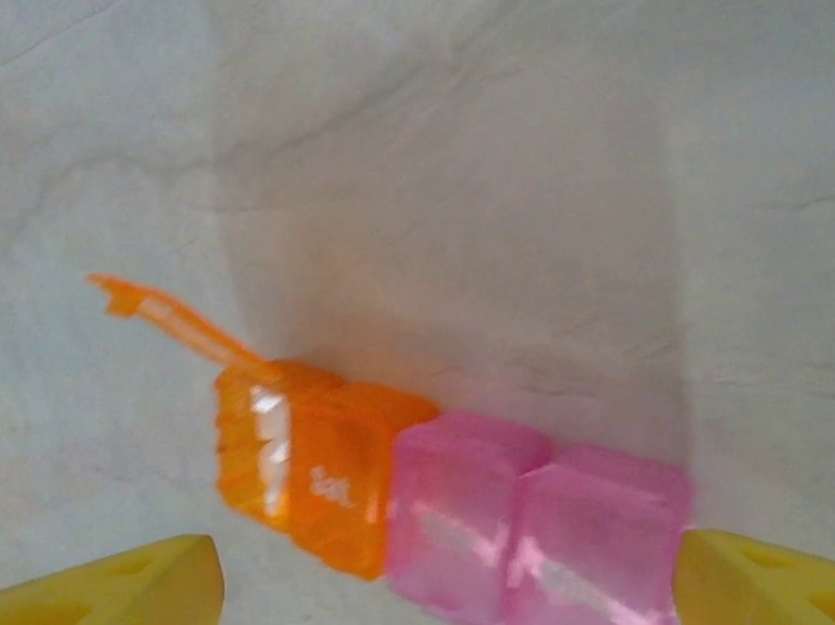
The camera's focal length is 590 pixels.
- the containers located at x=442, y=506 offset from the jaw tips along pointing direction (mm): 21
